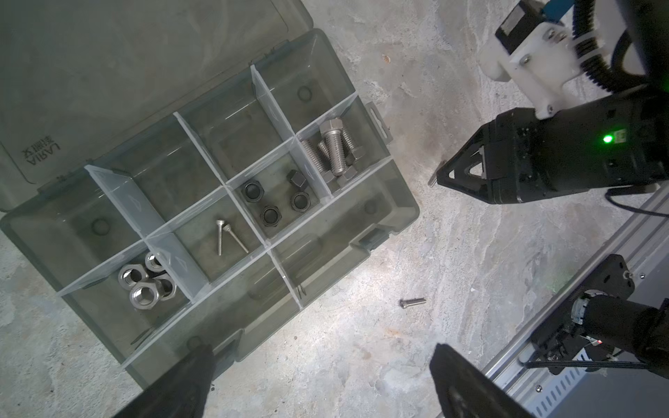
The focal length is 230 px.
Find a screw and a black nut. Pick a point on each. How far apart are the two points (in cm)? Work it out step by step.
Screw: pixel (226, 227), depth ≈ 25.0 cm
Black nut: pixel (252, 189), depth ≈ 25.4 cm
Gap in the image plane ≈ 4.6 cm
Depth gap = 25.4 − 25.0 = 0.4 cm
Total distance = √(gap in the image plane² + depth gap²) = √(4.6² + 0.4²) = 4.6 cm
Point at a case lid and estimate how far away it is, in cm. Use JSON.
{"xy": [105, 66], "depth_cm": 21.8}
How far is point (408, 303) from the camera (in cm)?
30.3
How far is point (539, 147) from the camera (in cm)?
18.2
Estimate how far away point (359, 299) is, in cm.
29.1
